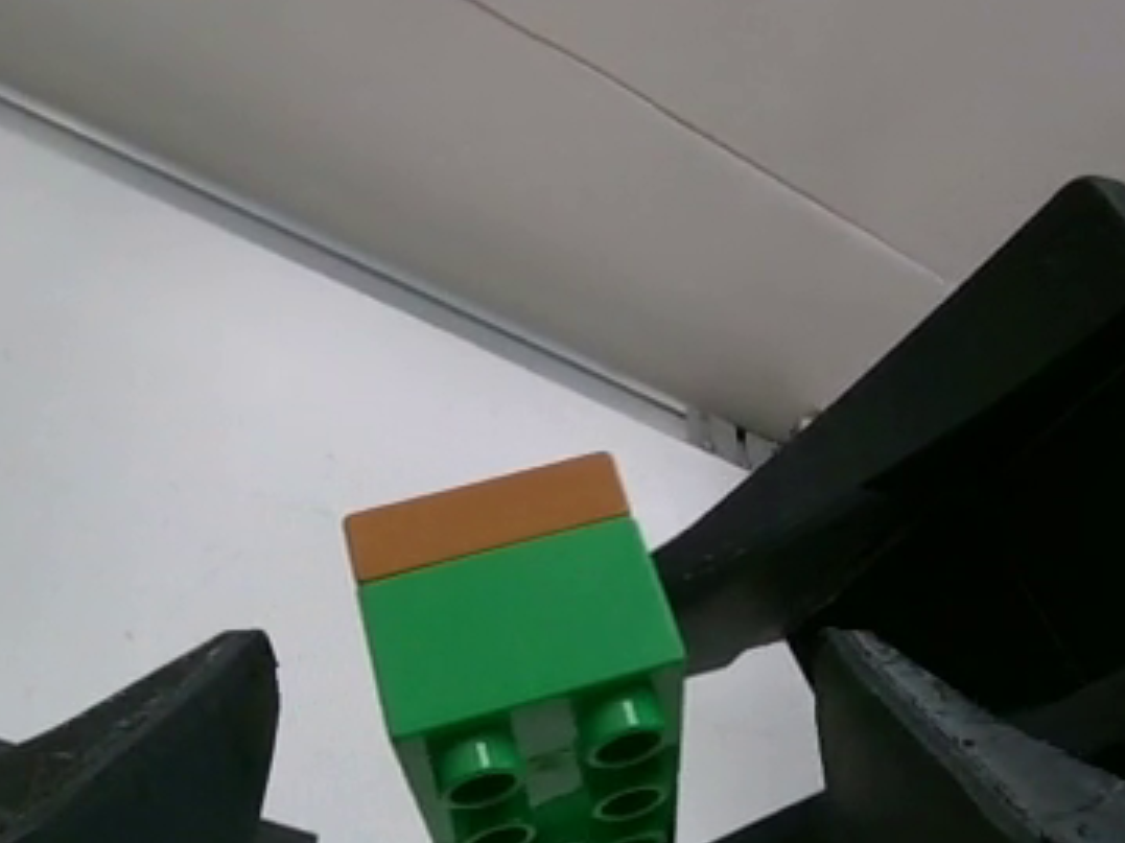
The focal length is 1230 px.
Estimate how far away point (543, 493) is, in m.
0.137
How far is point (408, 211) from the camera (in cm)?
77.3
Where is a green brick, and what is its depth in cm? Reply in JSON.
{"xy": [524, 659], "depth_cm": 12.7}
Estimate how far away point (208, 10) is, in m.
0.692
